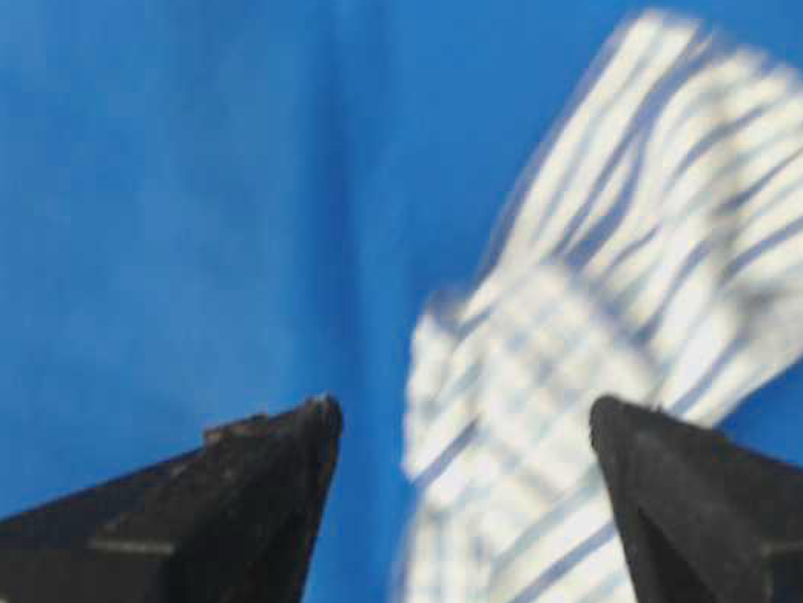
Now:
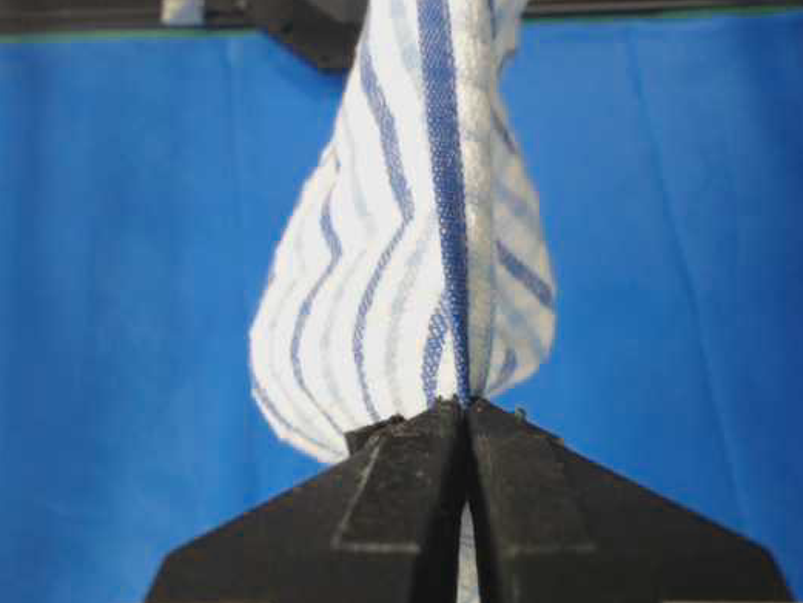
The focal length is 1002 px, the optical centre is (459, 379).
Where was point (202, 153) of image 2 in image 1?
out of view
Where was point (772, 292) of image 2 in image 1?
out of view
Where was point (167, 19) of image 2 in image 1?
out of view
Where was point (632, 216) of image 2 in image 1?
out of view
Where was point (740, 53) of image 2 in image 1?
out of view
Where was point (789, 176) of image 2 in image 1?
out of view
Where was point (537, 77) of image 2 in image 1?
out of view
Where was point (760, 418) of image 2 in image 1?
out of view
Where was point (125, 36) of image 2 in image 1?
out of view
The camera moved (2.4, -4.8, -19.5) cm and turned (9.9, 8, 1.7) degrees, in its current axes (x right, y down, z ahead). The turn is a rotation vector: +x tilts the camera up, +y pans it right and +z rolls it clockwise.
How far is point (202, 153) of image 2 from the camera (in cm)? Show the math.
Same point in image 1: out of view, so can't triangulate
Depth ≈ 50.9 cm
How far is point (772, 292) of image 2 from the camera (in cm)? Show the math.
Same point in image 1: out of view, so can't triangulate
Depth ≈ 51.3 cm
